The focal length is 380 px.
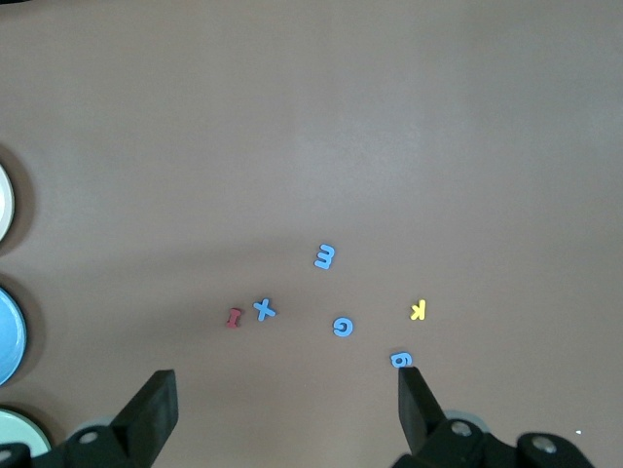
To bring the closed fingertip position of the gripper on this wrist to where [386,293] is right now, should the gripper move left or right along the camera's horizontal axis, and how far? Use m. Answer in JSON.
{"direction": "right", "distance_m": 0.131}

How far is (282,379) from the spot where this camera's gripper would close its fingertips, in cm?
50.2

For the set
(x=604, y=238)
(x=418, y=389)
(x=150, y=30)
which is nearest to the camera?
(x=418, y=389)

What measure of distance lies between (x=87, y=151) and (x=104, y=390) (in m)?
0.39

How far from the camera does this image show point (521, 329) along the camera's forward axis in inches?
24.76

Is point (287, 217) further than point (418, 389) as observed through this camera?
Yes

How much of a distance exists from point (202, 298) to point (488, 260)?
47.0 centimetres

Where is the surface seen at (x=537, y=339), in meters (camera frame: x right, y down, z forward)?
(0.379, 0.176, 0.631)

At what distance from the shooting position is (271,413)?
2.088 feet

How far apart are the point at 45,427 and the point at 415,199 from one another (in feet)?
2.38

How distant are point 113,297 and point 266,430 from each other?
1.109ft

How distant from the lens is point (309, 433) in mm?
641

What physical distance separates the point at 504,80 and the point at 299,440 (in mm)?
677

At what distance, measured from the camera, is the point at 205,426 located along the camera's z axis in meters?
0.64

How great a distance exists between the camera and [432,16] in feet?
1.87

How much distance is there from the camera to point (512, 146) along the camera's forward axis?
0.59 m

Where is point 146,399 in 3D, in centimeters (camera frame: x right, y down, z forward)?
(-5.5, 5.4, 12.4)

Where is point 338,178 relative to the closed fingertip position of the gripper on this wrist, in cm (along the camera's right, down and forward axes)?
(4.9, -14.9, 43.1)

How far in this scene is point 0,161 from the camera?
581mm

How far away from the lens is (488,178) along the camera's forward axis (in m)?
0.60

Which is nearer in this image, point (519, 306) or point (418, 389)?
point (418, 389)

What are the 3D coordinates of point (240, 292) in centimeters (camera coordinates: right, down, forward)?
(-11.8, 9.3, 61.2)

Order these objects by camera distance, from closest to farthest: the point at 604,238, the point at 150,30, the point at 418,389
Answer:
the point at 418,389 → the point at 150,30 → the point at 604,238

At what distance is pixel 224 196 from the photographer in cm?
59.4

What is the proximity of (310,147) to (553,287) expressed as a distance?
46.3 centimetres

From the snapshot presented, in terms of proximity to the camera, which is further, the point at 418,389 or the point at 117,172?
the point at 117,172

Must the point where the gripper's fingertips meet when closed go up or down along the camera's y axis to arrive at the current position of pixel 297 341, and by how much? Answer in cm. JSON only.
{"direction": "down", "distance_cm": 11.6}
